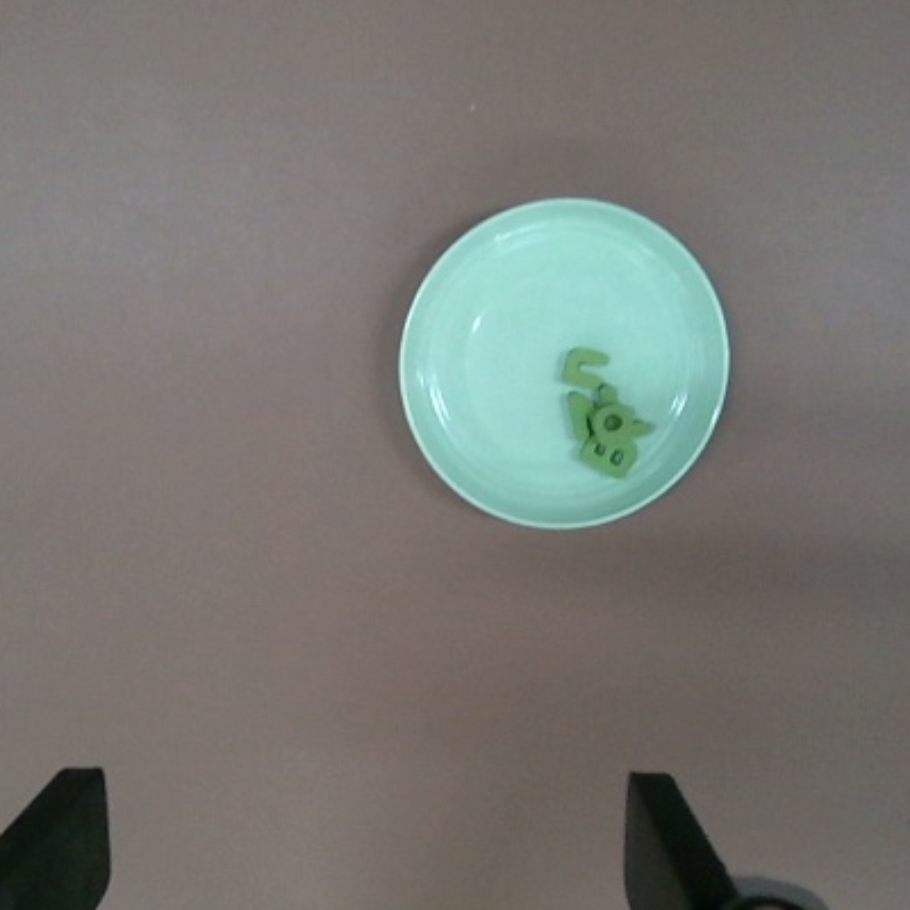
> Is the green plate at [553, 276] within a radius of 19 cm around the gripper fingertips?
no
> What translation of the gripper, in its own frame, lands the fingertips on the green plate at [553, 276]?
right by 9.2 cm, up by 16.0 cm, forward by 39.7 cm
